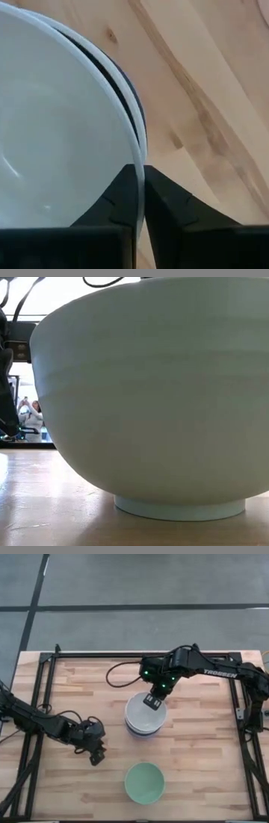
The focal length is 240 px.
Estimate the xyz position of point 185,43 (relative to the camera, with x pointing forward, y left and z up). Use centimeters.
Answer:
(27.7, -5.6, 10.3)

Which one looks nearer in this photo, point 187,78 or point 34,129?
point 34,129

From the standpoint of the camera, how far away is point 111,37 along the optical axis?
0.282 m

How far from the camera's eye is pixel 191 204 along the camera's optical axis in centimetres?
7.1

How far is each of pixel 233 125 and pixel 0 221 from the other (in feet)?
0.824

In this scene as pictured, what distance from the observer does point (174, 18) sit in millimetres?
274

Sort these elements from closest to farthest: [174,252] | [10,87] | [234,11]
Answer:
[174,252]
[10,87]
[234,11]

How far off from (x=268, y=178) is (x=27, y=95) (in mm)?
280

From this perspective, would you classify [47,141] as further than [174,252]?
Yes

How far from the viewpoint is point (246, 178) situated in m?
0.296

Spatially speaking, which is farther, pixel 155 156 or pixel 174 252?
pixel 155 156

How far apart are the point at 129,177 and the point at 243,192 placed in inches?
9.98

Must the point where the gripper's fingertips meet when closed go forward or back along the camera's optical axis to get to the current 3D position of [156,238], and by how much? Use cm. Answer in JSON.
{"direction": "back", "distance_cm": 2.6}

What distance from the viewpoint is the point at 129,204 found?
6.9 cm

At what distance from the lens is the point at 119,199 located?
0.235 feet

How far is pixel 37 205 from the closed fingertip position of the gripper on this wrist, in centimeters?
8.5

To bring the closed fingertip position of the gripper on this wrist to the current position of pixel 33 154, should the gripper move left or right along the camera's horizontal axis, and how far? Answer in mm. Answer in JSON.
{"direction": "left", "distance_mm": 68}

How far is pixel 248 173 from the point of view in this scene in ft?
0.968

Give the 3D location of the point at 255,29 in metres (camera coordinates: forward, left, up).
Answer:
(0.269, -0.131, 0.114)

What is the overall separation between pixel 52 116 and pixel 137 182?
0.250ft

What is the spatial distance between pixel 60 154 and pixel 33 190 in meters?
0.032

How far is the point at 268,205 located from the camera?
0.984 ft

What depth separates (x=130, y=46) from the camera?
0.925 feet

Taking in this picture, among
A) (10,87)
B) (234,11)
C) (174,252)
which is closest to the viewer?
(174,252)

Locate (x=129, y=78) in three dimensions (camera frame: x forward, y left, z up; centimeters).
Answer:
(28.8, 0.7, 6.6)

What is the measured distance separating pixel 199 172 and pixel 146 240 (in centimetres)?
11.4

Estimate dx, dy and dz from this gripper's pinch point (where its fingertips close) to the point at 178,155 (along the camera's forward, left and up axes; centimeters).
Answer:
(18.9, -4.8, -0.7)
